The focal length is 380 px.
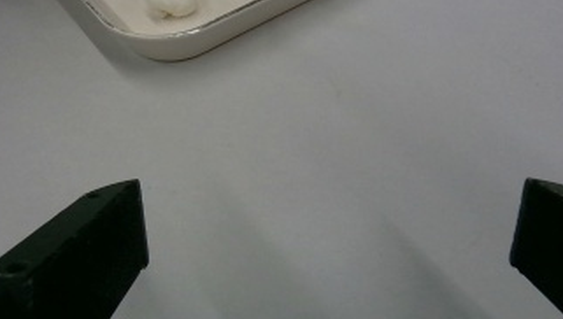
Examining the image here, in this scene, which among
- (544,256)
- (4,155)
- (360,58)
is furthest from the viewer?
(360,58)

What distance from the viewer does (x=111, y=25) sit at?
0.502ft

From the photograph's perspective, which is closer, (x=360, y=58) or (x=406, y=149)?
(x=406, y=149)

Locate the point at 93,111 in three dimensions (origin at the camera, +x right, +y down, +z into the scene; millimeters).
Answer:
(-74, -19, 153)

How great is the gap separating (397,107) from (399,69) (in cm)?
2.4

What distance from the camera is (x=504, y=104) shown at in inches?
6.29

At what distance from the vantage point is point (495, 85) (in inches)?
6.53

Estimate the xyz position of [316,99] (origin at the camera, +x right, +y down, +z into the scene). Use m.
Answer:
(0.015, -0.025, 0.159)

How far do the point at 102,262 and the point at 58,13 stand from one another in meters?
0.164

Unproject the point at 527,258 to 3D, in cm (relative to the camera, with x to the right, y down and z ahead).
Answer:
(5.5, 2.2, 8.2)

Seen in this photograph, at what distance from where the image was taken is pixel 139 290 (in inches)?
4.50

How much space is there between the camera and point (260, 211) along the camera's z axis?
0.130 metres

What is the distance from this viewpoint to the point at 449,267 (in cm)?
12.0

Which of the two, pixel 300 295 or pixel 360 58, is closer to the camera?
pixel 300 295

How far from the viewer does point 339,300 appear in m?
0.113

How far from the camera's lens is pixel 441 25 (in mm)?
188

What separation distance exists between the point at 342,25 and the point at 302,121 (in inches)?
2.56

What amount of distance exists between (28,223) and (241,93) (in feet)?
0.290

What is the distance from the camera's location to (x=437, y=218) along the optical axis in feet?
0.424

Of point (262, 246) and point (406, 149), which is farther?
point (406, 149)

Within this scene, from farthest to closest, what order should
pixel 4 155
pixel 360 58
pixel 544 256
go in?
pixel 360 58 → pixel 4 155 → pixel 544 256

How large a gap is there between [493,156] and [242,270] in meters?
0.104

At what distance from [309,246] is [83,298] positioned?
0.071 metres
